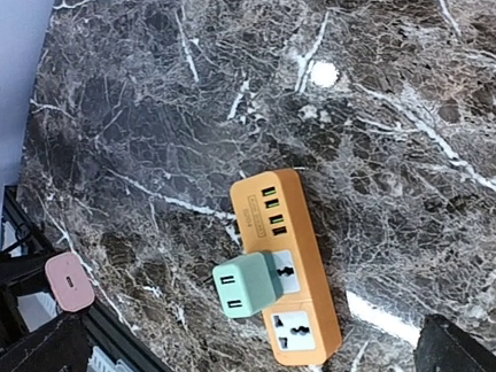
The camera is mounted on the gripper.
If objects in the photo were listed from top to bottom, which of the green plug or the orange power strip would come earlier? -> the orange power strip
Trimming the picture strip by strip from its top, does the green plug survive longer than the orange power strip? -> yes
